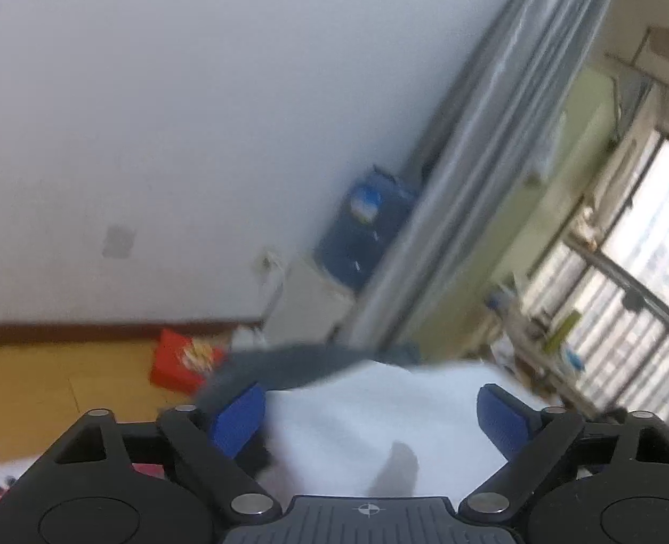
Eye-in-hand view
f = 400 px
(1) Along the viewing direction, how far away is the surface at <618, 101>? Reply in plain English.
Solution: Roughly 1421 millimetres.
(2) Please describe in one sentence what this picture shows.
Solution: The picture shows a tilted view of a room from above a black gripper with blue pads, with white fabric in front of it and a red box, a blue water bottle on a dispenser, a grey curtain and a bright window beyond.
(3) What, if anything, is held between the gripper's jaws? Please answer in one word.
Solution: Nothing
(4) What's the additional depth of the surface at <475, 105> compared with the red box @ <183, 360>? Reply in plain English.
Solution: Estimated 148 millimetres.
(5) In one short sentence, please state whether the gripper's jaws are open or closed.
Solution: The gripper's jaws are open.
